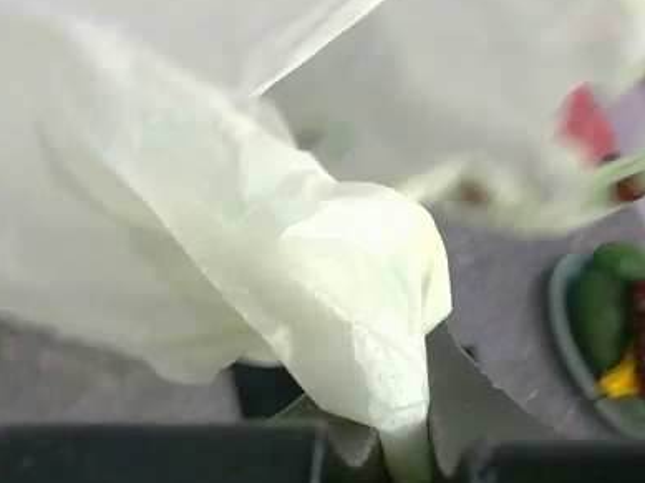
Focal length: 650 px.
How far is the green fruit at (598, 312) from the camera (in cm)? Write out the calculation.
Actual span ≈ 10.2 cm
Endpoints: (598, 271), (598, 377)
Apparent span = 377 − 271 = 106 px
Distance = focal length × actual span / apparent span = 650 × 10.2 / 106 = 62.5 cm
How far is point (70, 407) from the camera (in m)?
0.367
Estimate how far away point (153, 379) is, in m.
0.402
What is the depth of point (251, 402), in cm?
42.2
